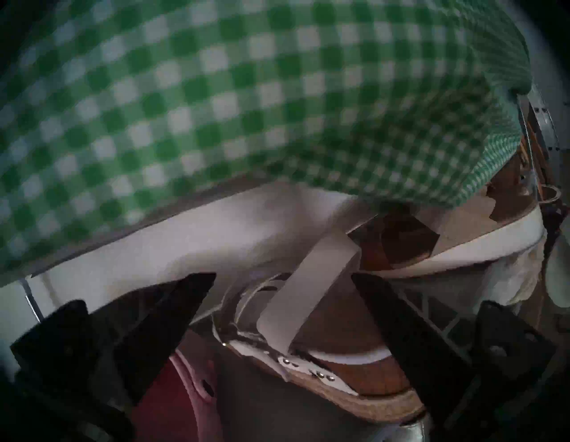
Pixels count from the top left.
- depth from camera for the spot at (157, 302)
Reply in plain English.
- 7.5 cm.
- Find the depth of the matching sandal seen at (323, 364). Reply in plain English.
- Its depth is about 11.1 cm.
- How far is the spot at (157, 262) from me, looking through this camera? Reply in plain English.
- Around 31.1 cm.
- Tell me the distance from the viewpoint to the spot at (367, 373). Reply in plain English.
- About 9.6 cm.
